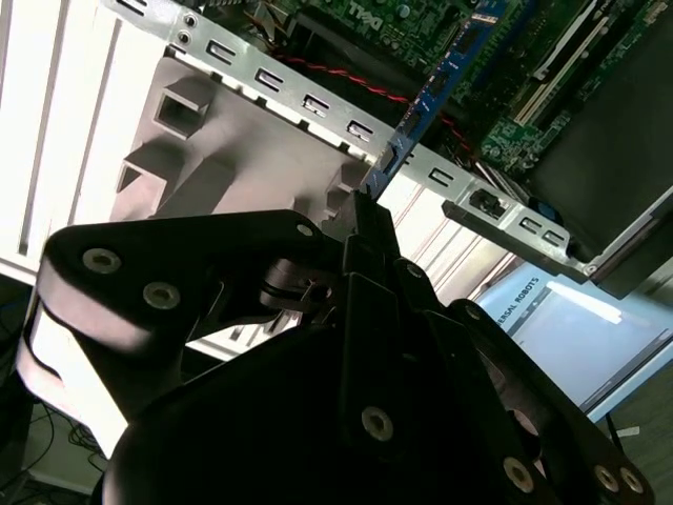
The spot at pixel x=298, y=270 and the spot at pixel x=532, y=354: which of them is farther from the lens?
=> the spot at pixel x=532, y=354
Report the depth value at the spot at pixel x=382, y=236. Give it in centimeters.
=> 13.8 centimeters
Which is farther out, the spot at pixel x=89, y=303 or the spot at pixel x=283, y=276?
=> the spot at pixel x=283, y=276
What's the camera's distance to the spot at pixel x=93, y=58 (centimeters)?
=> 32.9 centimeters
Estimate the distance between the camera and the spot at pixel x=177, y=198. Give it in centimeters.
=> 29.5 centimeters
